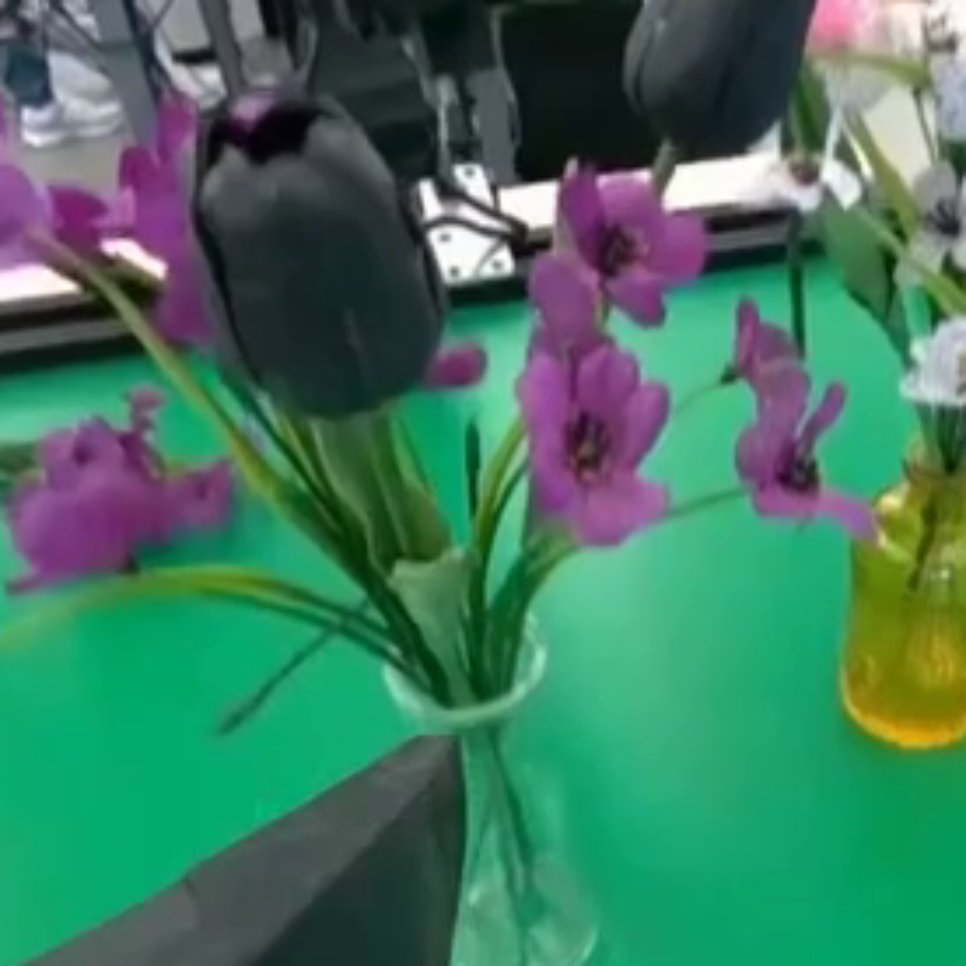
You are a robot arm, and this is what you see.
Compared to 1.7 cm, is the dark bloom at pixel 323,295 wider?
Yes

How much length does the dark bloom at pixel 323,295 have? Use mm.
44 mm

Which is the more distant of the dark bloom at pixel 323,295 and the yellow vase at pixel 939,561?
The yellow vase

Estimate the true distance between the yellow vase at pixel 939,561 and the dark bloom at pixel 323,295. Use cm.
31.3 cm

